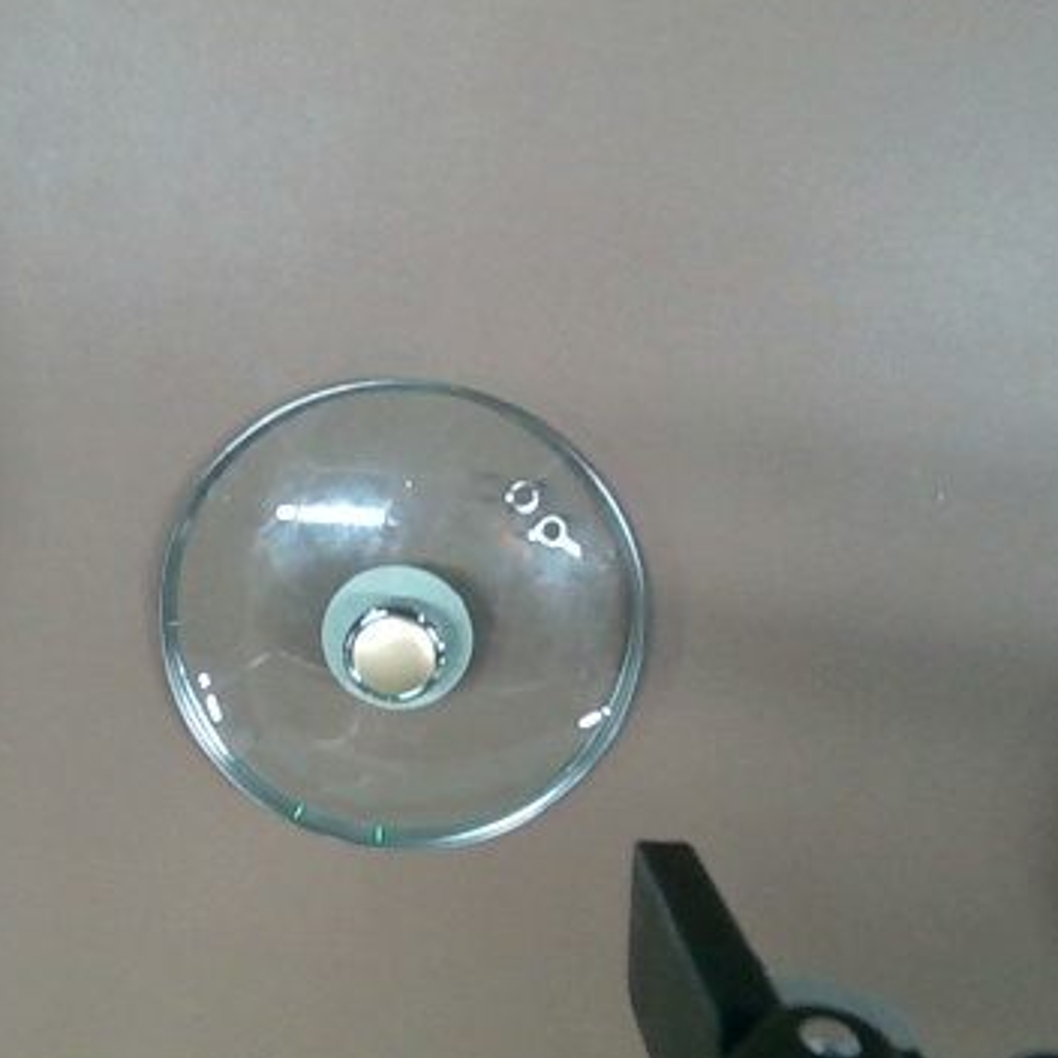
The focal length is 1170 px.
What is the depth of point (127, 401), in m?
0.573
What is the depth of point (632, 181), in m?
0.542
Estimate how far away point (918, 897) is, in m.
0.586
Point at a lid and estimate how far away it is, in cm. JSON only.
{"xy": [404, 584], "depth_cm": 54.1}
